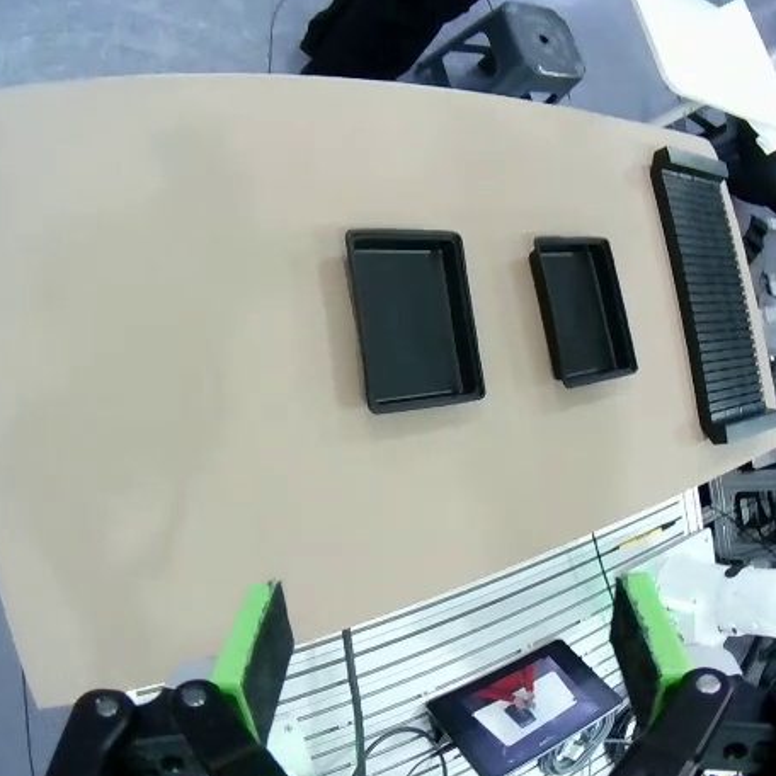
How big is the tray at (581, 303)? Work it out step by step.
Real size ≈ 19.2 cm
Edge pixels: (567, 239), (598, 382)
Apparent size = √((598 - 567)² + (382 - 239)²) = 146 px
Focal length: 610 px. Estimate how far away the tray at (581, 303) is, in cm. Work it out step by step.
Depth = focal length · real size / apparent size = 610 · 19.2 / 146 = 80.2 cm
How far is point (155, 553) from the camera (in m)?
0.497
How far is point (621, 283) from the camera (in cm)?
84.9
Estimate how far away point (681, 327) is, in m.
0.912
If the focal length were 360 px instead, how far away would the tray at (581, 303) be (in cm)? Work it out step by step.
Depth = focal length · real size / apparent size = 360 · 19.2 / 146 = 47.3 cm
